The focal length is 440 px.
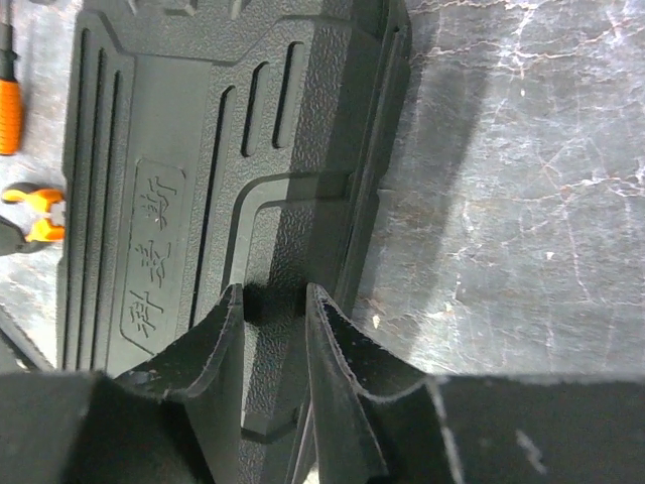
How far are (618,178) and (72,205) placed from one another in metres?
0.224

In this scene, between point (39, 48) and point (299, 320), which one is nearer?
point (299, 320)

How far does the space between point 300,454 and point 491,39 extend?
17.5 centimetres

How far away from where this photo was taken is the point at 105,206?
7.41 inches

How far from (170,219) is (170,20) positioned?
0.074 meters

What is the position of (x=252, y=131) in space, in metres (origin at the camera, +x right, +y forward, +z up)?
(-0.024, 0.144, 0.037)

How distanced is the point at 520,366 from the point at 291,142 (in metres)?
0.118

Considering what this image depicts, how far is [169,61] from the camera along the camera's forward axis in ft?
0.518

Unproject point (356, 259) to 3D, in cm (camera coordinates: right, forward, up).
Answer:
(1.3, 17.6, -0.7)

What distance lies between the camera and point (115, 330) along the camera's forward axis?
0.636ft

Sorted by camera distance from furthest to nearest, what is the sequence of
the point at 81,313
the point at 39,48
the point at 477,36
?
the point at 39,48 > the point at 81,313 > the point at 477,36

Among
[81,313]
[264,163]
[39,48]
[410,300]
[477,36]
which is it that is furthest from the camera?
[39,48]

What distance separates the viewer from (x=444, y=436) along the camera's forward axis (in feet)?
0.104

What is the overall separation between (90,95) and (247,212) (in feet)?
0.338

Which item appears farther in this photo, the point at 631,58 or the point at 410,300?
the point at 410,300

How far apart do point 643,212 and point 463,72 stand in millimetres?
76

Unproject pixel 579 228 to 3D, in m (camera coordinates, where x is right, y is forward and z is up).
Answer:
(0.086, 0.154, 0.005)

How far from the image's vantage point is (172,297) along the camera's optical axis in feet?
0.556

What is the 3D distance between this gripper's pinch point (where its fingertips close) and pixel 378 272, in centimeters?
6.0

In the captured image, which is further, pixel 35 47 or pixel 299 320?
pixel 35 47

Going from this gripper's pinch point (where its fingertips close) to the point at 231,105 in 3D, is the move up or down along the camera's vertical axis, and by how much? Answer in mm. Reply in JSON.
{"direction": "up", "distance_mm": 64}

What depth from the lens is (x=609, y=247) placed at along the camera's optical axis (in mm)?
151

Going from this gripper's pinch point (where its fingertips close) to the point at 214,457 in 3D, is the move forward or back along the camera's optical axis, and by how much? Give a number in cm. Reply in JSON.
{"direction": "back", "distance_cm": 9.1}

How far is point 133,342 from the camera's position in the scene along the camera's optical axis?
0.613 feet

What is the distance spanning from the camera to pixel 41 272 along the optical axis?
1.191ft

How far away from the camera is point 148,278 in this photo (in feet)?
0.579

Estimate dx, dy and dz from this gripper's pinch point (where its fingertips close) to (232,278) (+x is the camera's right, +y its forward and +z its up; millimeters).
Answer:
(-17, 2, 5)
